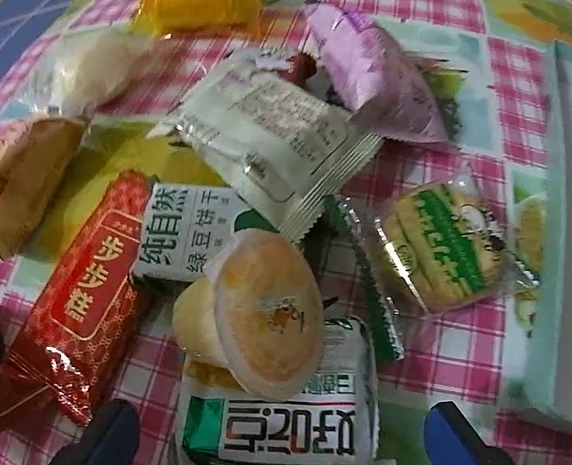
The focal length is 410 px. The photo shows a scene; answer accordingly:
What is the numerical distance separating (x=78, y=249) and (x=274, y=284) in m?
0.11

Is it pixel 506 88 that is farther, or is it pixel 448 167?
pixel 506 88

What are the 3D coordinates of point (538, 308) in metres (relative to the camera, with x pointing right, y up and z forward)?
(0.104, -0.028, 0.141)

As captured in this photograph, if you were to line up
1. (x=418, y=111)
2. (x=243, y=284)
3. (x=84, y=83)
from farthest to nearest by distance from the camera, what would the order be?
(x=84, y=83) → (x=418, y=111) → (x=243, y=284)

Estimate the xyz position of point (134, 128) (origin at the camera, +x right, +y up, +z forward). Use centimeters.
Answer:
(-9.0, 6.5, 22.7)

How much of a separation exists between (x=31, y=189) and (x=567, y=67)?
0.34m

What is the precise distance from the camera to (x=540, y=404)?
107 mm

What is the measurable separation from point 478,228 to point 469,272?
0.02 meters

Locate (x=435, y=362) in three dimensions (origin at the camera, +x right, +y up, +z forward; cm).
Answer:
(5.8, -4.9, 14.4)

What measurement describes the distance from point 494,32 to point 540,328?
8.86 inches

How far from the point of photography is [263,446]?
10.8 cm

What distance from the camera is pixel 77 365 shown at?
0.15m

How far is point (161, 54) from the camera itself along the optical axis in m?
0.27

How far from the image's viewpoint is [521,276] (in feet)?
0.51

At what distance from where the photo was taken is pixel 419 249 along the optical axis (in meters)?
0.14

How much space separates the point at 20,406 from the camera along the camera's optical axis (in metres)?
0.14

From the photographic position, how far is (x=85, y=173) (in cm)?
21.5

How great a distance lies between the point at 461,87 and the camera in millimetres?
219

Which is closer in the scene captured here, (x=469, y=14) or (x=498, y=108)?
(x=498, y=108)

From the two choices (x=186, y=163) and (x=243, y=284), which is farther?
(x=186, y=163)

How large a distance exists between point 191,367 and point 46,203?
0.464 feet

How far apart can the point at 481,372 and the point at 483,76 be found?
0.603 ft

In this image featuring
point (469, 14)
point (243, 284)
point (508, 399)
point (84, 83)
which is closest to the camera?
point (243, 284)
